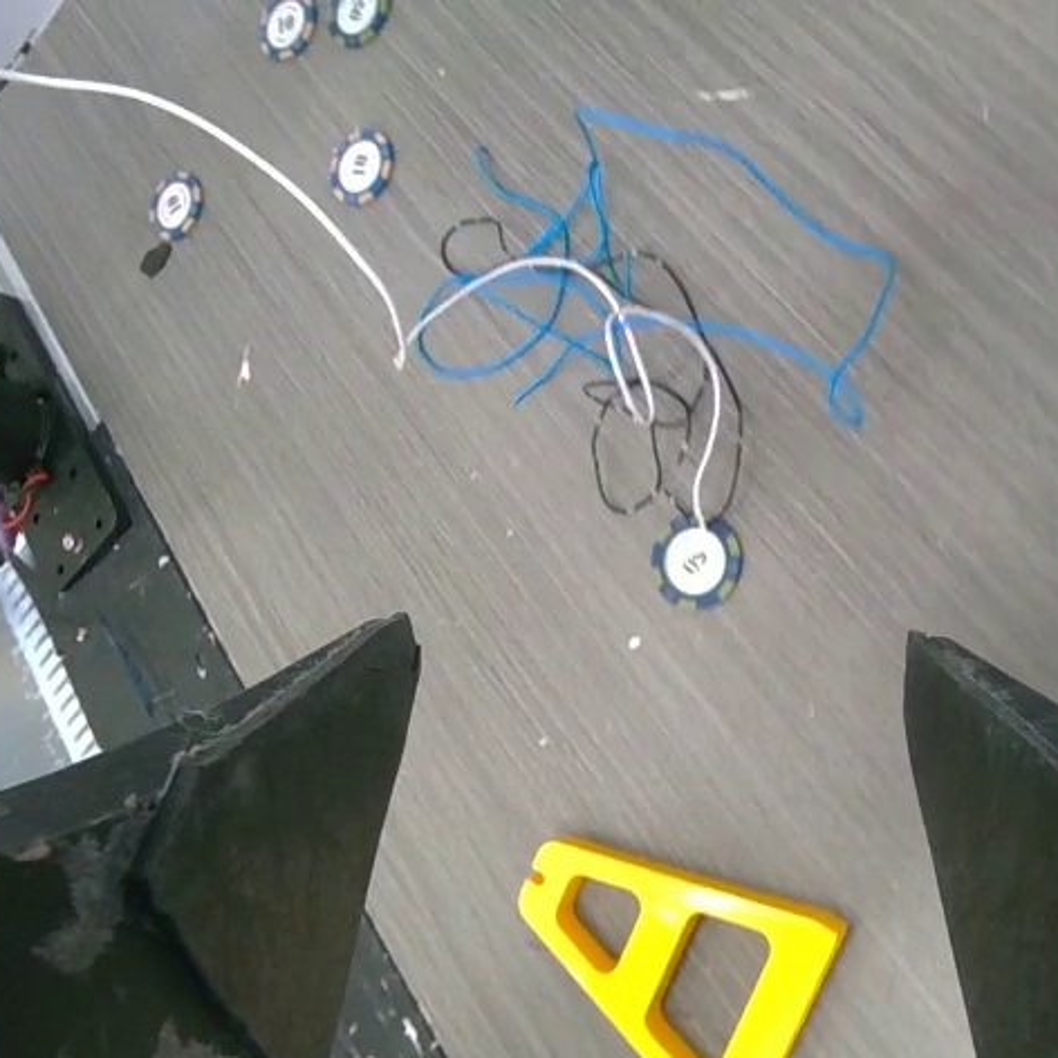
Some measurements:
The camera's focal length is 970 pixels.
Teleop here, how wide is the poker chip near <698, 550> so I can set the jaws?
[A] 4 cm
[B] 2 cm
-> A
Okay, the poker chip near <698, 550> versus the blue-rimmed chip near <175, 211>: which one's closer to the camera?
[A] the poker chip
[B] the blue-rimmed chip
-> A
